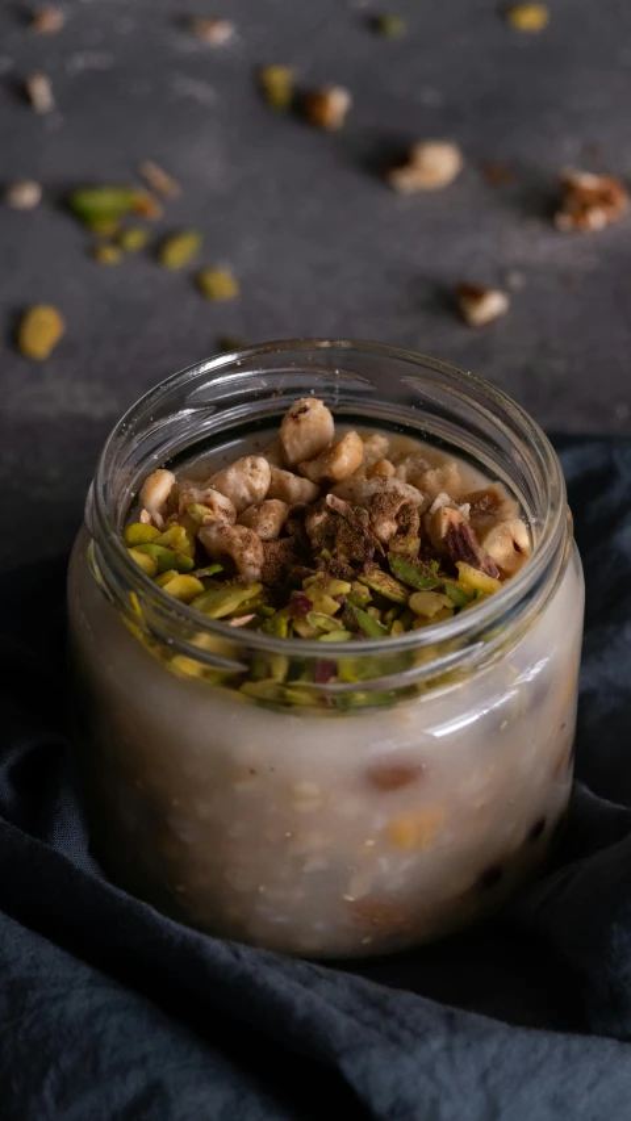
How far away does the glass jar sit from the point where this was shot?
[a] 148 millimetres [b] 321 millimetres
[b]
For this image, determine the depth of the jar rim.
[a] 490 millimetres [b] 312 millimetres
[b]
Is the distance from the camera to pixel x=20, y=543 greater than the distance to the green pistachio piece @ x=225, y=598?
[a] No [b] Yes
[b]
